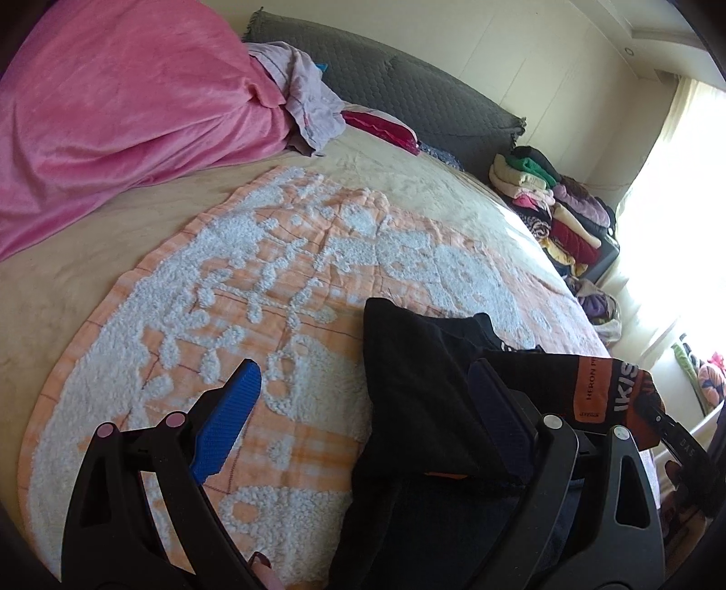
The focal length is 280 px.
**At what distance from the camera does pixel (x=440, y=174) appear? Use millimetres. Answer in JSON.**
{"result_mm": 1140}

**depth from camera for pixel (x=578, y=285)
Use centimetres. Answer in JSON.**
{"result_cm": 139.6}

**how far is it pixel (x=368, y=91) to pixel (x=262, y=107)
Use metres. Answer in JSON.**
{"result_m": 1.472}

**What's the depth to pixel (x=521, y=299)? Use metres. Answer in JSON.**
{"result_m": 0.504}

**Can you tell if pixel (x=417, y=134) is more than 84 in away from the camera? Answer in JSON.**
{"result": false}

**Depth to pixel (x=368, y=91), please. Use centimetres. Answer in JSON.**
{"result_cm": 152.4}

